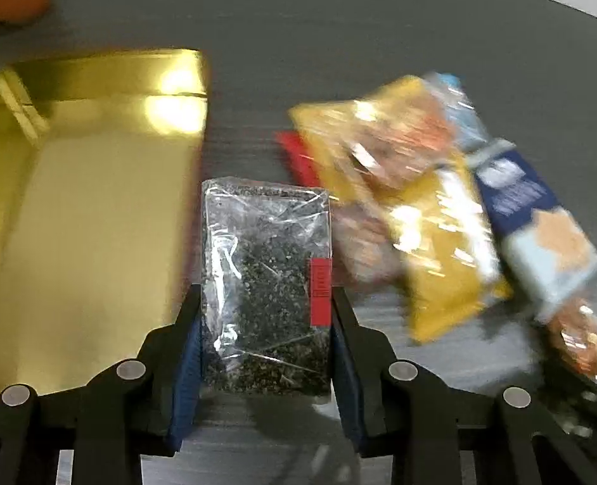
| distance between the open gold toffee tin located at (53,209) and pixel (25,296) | 62 millimeters |
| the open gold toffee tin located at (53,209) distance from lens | 220 millimeters |
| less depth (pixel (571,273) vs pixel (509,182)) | Pixel (571,273) |
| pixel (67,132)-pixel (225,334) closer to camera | Pixel (225,334) |
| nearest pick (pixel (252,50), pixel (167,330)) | Pixel (167,330) |
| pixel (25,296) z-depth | 196 millimeters |
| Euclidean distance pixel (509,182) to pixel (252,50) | 224 millimeters |
